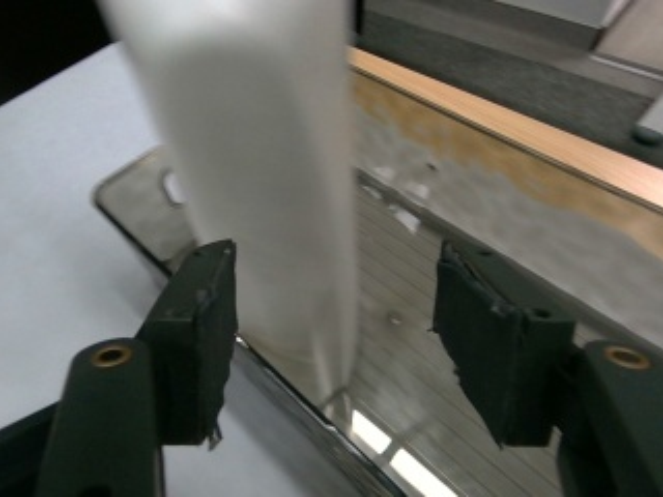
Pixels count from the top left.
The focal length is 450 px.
Which one is closer to the lens, the spot at pixel column 467, row 268 or the spot at pixel column 589, row 67, in this image?
The spot at pixel column 467, row 268.
Is the spot at pixel column 407, row 183 in excess of 200 mm from the lens? Write 1 for yes and 0 for no.
1
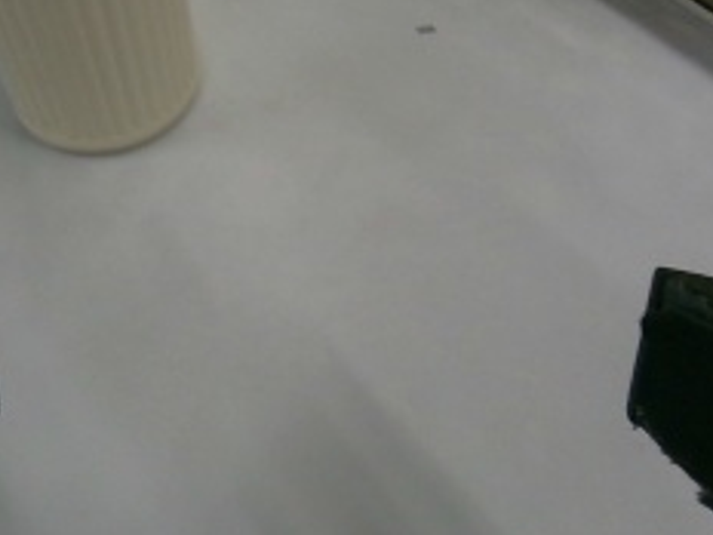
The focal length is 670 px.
Which one is closer to the lens, the spot at pixel column 38, row 121 or the spot at pixel column 19, row 478, in this image?
The spot at pixel column 19, row 478.
Is the spot at pixel column 622, row 416 in excess of 400 mm from the lens? Write 1 for yes and 0 for no.
0
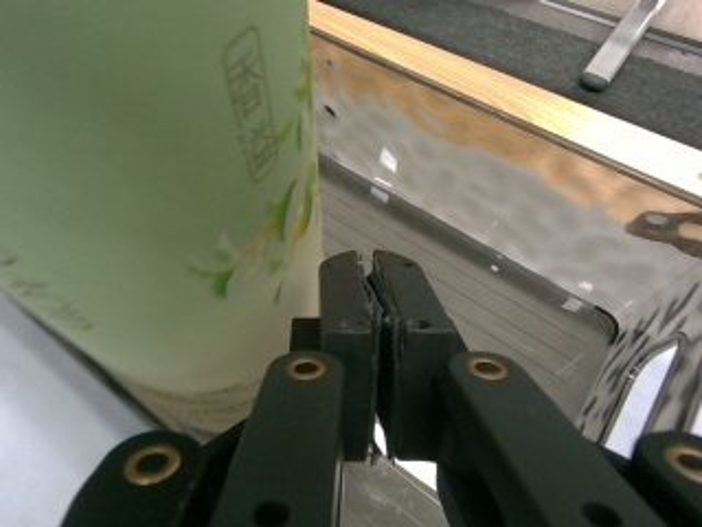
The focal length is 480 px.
Is the spot at pixel column 593, row 332 in excess of 100 mm from the lens? Write 1 for yes and 0 for no.
1
